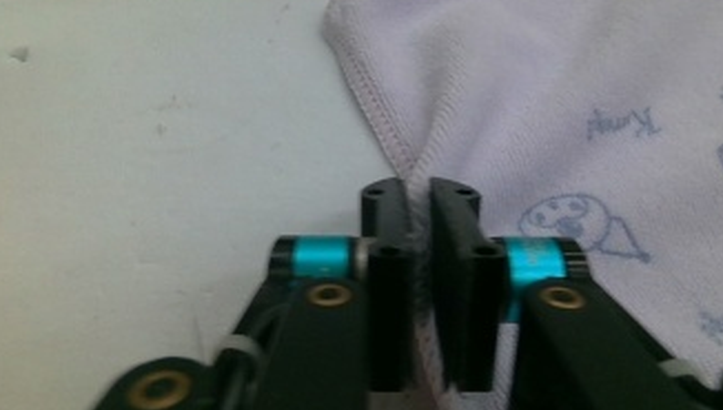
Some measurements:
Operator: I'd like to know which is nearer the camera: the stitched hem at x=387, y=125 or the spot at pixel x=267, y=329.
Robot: The spot at pixel x=267, y=329 is the nearer one.
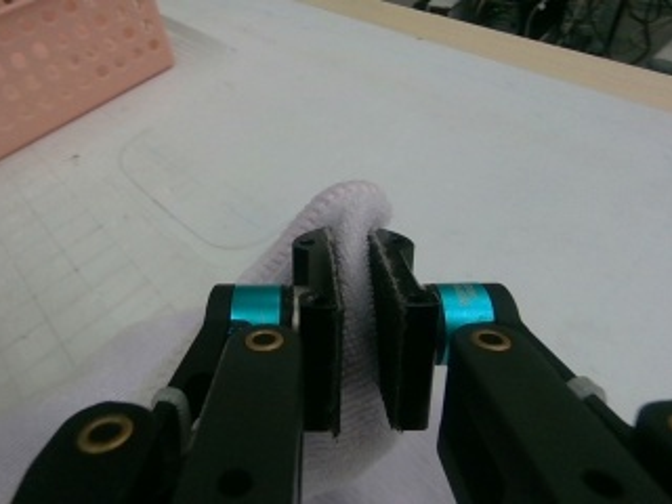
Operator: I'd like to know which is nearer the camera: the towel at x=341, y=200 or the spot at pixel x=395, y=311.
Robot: The spot at pixel x=395, y=311 is the nearer one.
